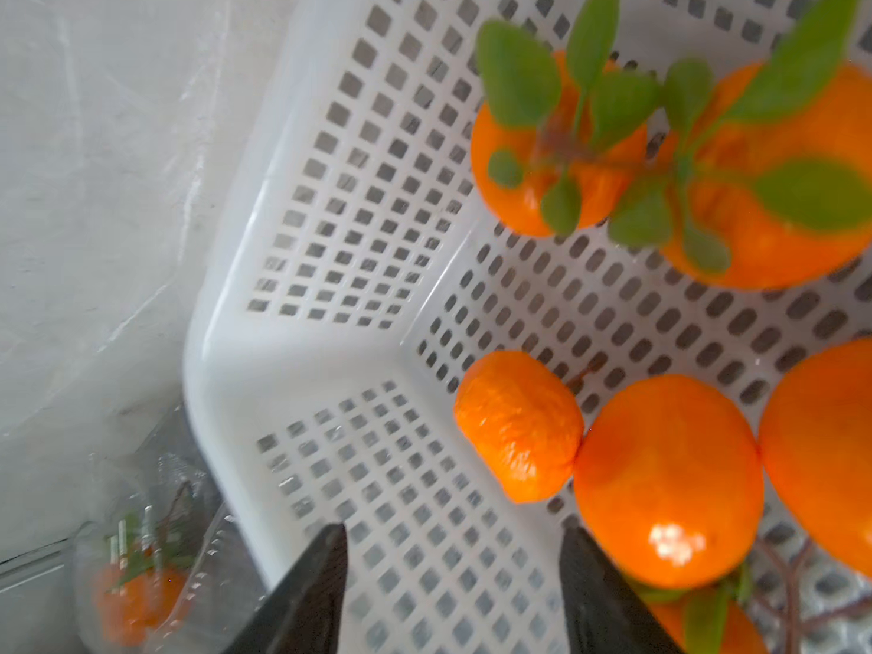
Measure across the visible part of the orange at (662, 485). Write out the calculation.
Actual size: about 5.5 cm
Endpoints: (581, 513), (758, 454)
Apparent size = sqrt((758 - 581)^2 + (513 - 454)^2) = 187 px
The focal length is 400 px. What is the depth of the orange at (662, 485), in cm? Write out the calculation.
Distance = focal length * actual size / apparent size = 400 * 5.5 / 187 = 11.8 cm
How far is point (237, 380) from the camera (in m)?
0.176
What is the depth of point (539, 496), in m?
0.151
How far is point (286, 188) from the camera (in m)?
0.141
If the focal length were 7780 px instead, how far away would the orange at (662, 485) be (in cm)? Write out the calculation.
Distance = focal length * actual size / apparent size = 7780 * 5.5 / 187 = 228.8 cm
